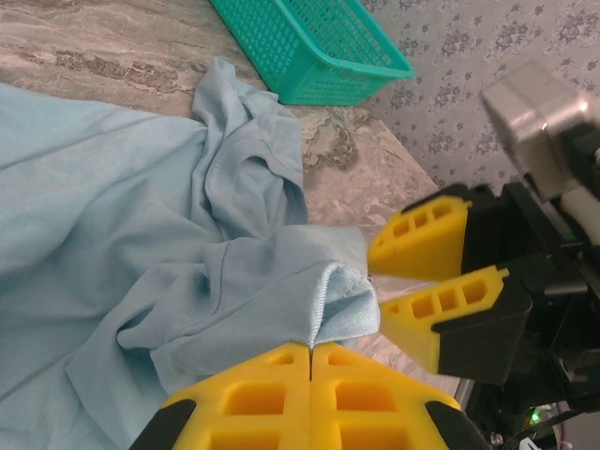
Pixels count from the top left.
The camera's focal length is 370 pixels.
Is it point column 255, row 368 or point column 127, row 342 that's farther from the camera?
point column 127, row 342

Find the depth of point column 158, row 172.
around 31.7 cm

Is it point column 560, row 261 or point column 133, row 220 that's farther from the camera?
point column 133, row 220

